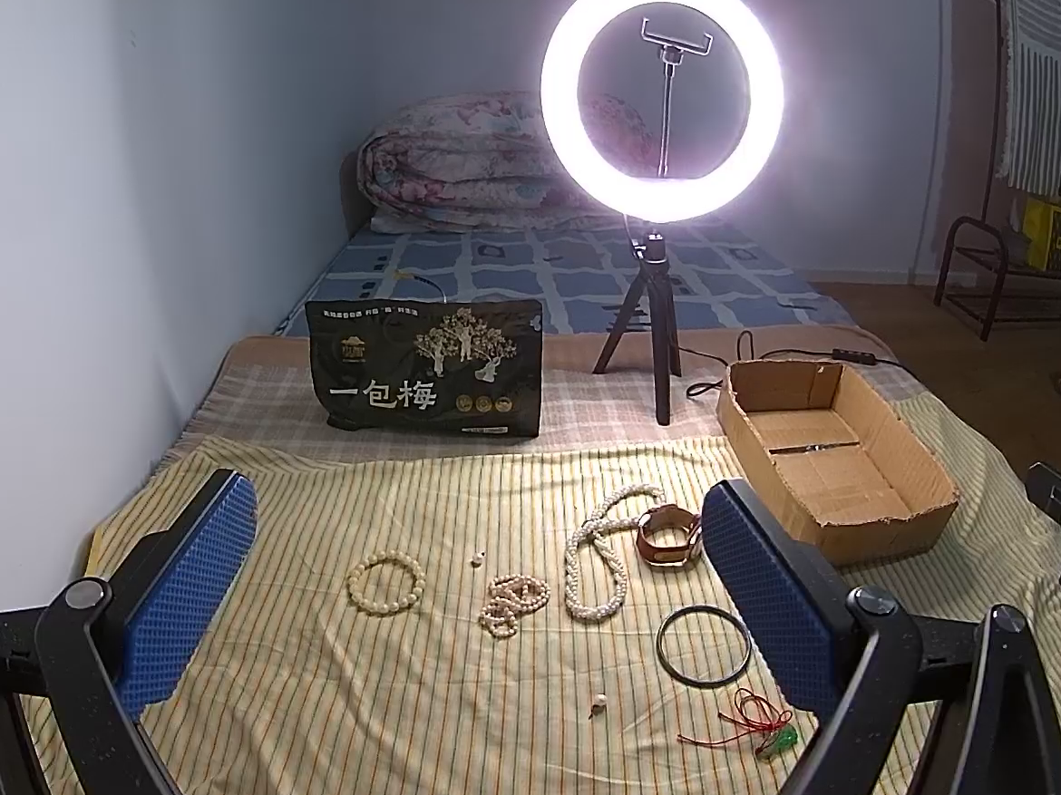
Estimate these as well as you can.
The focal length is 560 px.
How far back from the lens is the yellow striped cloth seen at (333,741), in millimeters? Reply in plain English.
Measured from the camera, the yellow striped cloth seen at (333,741) is 268 millimeters away.
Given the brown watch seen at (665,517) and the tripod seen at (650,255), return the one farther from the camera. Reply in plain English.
In this photo, of the brown watch seen at (665,517) and the tripod seen at (650,255), the more distant one is the tripod.
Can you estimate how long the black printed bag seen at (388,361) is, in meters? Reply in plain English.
The length of the black printed bag seen at (388,361) is about 0.236 meters.
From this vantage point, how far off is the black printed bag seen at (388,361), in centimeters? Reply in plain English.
In this image, the depth of the black printed bag seen at (388,361) is roughly 56.1 centimeters.
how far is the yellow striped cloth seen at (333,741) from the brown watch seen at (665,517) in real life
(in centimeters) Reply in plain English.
The real-world distance between the brown watch seen at (665,517) and the yellow striped cloth seen at (333,741) is approximately 31.9 centimeters.
